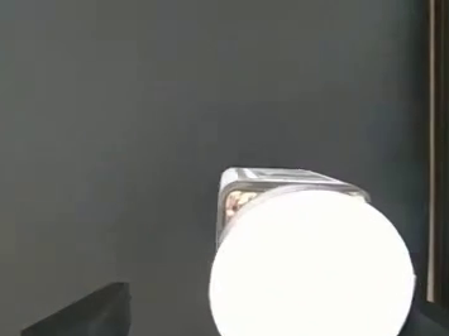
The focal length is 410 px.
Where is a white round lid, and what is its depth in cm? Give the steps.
Location: (310, 284)
Edge pixels: (212, 268), (414, 288)
Span in pixels = √((414 - 212)² + (288 - 268)²) = 203 px
True span ≈ 4.1 cm
Depth = focal length · true span / span in pixels = 410 · 4.1 / 203 = 8.3 cm
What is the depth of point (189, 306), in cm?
20.8
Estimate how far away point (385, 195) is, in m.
0.201
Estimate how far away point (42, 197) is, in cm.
19.3
